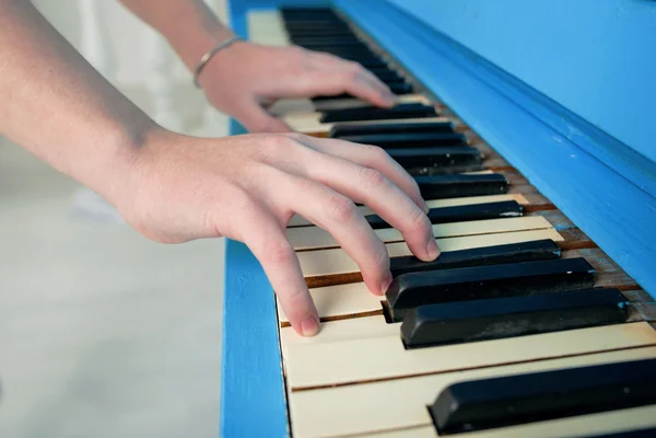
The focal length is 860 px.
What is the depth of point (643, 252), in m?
0.38
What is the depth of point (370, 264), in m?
0.38
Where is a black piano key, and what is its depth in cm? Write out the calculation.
Pixel: (511, 318)
Endpoints: (401, 329), (629, 304)
Size in pixels = √((629 - 401)² + (329 - 304)²) = 229 px
Physical size ≈ 9.6 cm
Distance = focal length × physical size / size in pixels = 860 × 9.6 / 229 = 36.1 cm
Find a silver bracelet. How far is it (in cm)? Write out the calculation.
Pixel: (210, 56)
Endpoints: (194, 83), (235, 35)
Size in pixels = √((235 - 194)² + (83 - 35)²) = 63 px
Physical size ≈ 4.5 cm
Distance = focal length × physical size / size in pixels = 860 × 4.5 / 63 = 61.4 cm
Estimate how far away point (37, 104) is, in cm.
40.2
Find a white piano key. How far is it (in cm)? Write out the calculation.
Pixel: (440, 231)
Endpoints: (289, 240), (549, 222)
Size in pixels = √((549 - 289)² + (240 - 222)²) = 261 px
Physical size ≈ 13.0 cm
Distance = focal length × physical size / size in pixels = 860 × 13.0 / 261 = 42.8 cm
